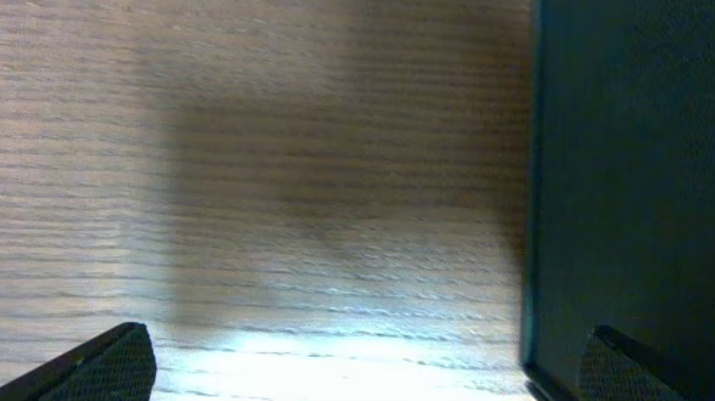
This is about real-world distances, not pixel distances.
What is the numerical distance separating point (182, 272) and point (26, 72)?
7.5 cm

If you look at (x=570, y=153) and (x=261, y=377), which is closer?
(x=570, y=153)

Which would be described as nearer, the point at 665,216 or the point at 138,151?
the point at 665,216

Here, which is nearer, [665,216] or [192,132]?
[665,216]

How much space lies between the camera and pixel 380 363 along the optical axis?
0.15 m

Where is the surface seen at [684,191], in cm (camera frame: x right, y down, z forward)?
(6.1, -0.2, 8.5)

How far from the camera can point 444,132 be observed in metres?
0.14

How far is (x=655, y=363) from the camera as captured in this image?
75 millimetres

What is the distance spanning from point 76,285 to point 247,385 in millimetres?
60

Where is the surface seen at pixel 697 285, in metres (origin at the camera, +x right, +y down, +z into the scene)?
(0.060, 0.015, 0.082)

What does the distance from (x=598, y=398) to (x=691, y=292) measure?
26 millimetres

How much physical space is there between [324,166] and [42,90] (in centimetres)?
8.7

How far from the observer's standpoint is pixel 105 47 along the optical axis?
0.451 ft

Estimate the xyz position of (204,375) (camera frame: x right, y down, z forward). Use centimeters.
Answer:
(-4.7, 5.4, 14.4)

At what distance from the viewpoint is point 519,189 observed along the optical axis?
14.7 cm

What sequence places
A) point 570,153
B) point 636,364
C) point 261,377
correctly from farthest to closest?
1. point 261,377
2. point 570,153
3. point 636,364

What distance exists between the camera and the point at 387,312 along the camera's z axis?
0.15 m

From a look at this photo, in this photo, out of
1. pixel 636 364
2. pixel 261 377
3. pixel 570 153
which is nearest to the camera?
pixel 636 364

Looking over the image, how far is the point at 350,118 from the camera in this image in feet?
0.47

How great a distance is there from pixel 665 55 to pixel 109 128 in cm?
14.4

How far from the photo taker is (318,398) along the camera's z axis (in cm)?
14.7

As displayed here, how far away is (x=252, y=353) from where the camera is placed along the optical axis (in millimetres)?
145

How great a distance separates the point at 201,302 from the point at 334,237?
0.04 meters
